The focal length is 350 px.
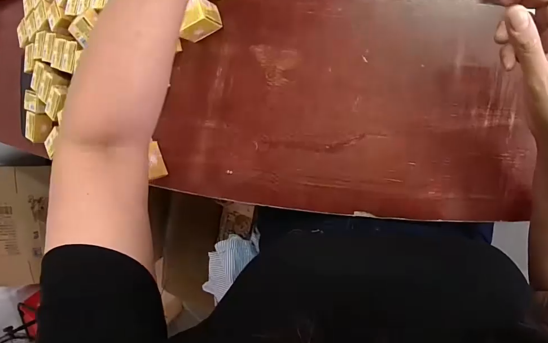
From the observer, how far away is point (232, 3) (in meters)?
0.411

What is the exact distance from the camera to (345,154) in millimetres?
395

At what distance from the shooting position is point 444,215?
1.219 feet

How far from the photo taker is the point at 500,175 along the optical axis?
1.108 feet

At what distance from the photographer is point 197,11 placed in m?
0.372

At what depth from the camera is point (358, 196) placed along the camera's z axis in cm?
40.0
